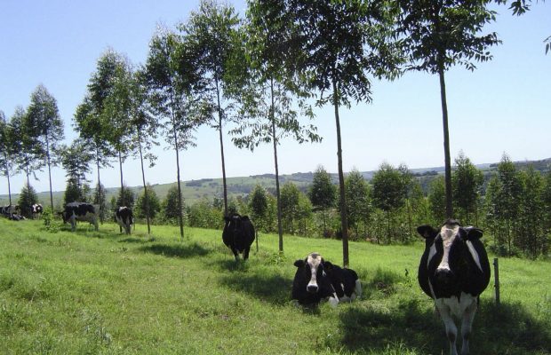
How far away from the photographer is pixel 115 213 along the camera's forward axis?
3050 centimetres

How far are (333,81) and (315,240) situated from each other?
2654 cm

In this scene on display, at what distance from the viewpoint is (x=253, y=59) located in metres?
14.2

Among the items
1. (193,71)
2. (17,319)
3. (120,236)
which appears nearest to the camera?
(17,319)

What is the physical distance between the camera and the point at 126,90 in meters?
27.3

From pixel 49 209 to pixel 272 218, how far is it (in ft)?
122

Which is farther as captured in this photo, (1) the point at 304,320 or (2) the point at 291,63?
(2) the point at 291,63

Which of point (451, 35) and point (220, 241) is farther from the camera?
point (220, 241)

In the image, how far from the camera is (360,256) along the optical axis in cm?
2691

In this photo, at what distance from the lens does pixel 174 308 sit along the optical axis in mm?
9383

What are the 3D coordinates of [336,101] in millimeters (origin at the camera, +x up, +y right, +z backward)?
(2632, 2109, -13734)

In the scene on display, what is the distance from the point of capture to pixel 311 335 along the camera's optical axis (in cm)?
817

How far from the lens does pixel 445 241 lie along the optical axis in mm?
7066

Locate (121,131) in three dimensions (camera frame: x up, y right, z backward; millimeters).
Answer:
(3202, -10787, -27734)

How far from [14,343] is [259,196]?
56.7 meters

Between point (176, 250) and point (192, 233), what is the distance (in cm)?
1461

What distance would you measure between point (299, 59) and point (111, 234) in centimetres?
2083

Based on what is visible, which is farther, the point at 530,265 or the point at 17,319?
the point at 530,265

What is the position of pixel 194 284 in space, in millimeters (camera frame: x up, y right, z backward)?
(-3358, -2550, -12430)

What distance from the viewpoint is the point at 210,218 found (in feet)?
249

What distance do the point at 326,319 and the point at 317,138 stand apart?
9668 millimetres

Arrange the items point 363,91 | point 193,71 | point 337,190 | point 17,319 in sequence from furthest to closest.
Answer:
point 337,190, point 193,71, point 363,91, point 17,319

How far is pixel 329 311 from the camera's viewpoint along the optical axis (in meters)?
9.88
